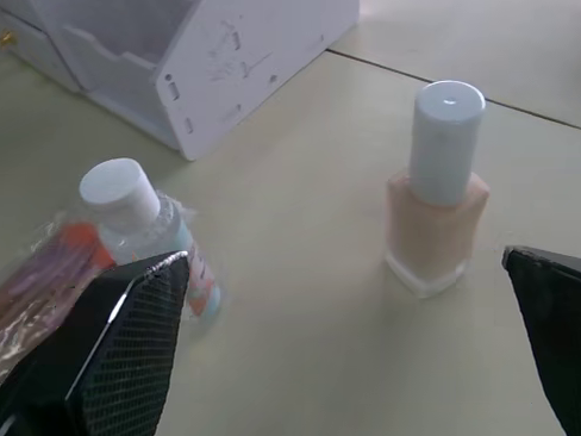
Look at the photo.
How much distance separates the camera from point column 514, row 262, in cm?
In this image, the depth of point column 514, row 262 is roughly 9.8 cm.

Between point column 95, row 104 and point column 142, row 234, what's the distance, in cm?
As the crow flies, point column 95, row 104 to point column 142, row 234 is 23.9 cm.

Which is the more faraway one, point column 323, row 109 or point column 576, row 134?
Between point column 323, row 109 and point column 576, row 134, the one lying at greater depth is point column 323, row 109.

Ranking point column 282, row 97 and point column 405, row 274 by distance from the camera, which comes out farther?
Between point column 282, row 97 and point column 405, row 274, the greater distance from the camera belongs to point column 282, row 97.

Are the camera and point column 142, row 234 separated by more than 27 cm?
No

Distance of point column 95, row 104 from the lens, in cm?
Point column 95, row 104 is at a depth of 37.3 cm.

